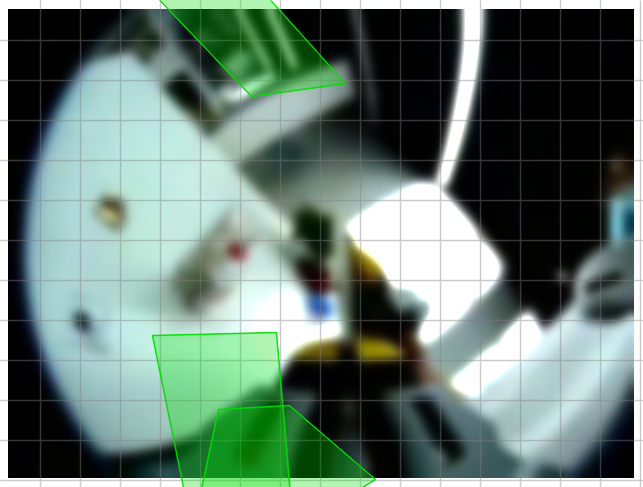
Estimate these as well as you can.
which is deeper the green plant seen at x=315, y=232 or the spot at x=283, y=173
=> The spot at x=283, y=173 sits farther back.
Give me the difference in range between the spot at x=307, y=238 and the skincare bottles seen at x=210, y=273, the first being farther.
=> Around 78.7 centimeters deeper.
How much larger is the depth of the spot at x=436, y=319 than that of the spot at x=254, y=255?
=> That's about 141.7 centimeters.
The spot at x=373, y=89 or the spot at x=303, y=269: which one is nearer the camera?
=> It looks like the spot at x=303, y=269 is nearer.
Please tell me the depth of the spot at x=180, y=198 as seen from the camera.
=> 39.7 centimeters from the camera.
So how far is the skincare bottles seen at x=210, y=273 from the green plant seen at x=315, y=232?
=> roughly 83.3 centimeters
